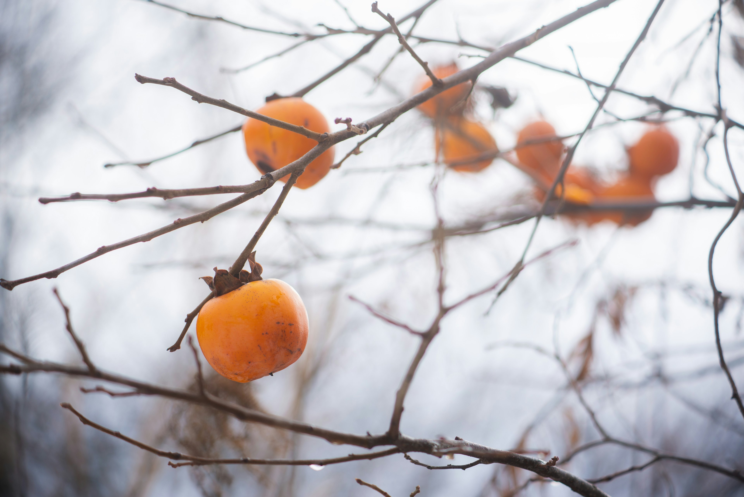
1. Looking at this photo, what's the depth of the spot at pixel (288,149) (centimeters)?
36.8
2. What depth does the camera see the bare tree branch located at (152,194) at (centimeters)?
23.8
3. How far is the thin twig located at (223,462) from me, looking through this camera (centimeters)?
31.0
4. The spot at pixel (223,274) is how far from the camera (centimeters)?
31.5
